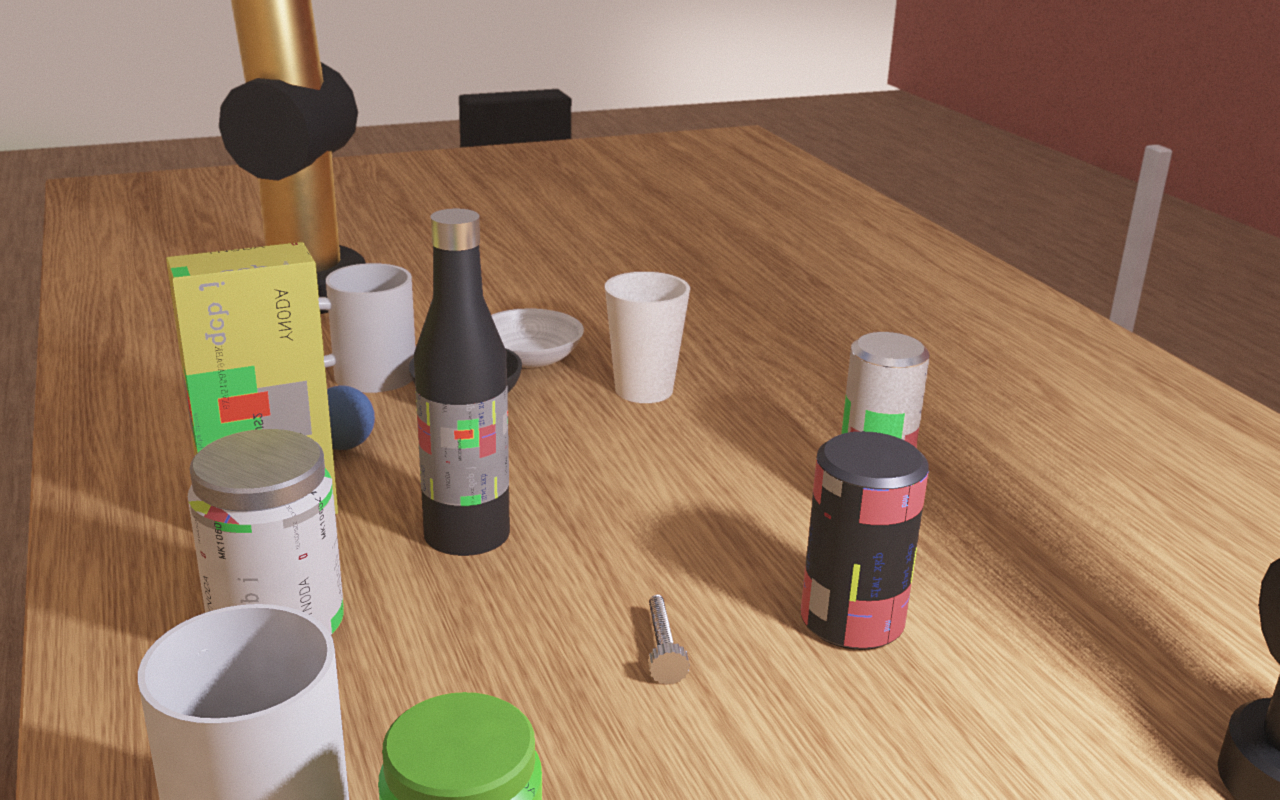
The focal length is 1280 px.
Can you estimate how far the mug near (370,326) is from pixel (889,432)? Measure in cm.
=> 44.3 cm
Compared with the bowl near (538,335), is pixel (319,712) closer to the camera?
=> Yes
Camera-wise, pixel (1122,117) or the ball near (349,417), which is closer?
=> The ball near (349,417)
